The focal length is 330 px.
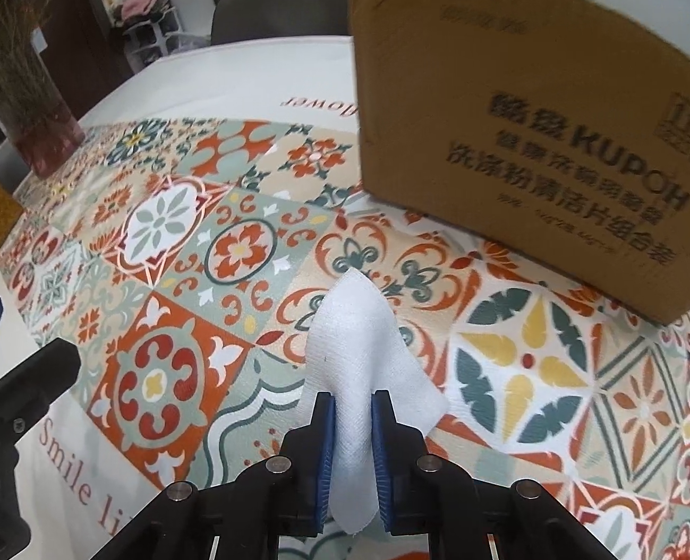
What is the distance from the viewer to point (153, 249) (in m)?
0.216

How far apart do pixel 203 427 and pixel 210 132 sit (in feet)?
0.923

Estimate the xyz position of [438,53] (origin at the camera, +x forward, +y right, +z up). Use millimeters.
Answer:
(108, 37, 95)

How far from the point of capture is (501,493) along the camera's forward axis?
6.0cm

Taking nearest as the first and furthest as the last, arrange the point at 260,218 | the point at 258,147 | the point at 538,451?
the point at 538,451
the point at 260,218
the point at 258,147

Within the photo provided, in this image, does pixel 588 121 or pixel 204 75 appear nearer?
pixel 588 121

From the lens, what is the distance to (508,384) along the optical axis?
0.142 m

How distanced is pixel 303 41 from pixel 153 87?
27.9 centimetres

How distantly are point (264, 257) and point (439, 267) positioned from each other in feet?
0.340

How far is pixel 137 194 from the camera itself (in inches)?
10.15

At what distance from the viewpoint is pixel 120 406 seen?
0.154m

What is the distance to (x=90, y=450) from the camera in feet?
0.457

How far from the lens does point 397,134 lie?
0.508 feet

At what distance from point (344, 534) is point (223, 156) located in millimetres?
291

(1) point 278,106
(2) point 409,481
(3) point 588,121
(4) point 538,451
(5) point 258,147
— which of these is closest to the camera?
(2) point 409,481

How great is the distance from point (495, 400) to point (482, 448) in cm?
2.4

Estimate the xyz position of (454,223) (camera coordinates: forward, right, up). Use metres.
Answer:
(0.188, 0.065, 0.035)

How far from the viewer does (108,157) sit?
324 millimetres

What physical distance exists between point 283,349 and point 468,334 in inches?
3.76

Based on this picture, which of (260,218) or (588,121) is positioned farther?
(260,218)

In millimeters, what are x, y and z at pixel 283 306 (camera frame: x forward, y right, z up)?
(178, -34, -14)

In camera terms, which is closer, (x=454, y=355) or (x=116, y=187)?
(x=454, y=355)

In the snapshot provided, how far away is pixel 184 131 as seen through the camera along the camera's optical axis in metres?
0.309
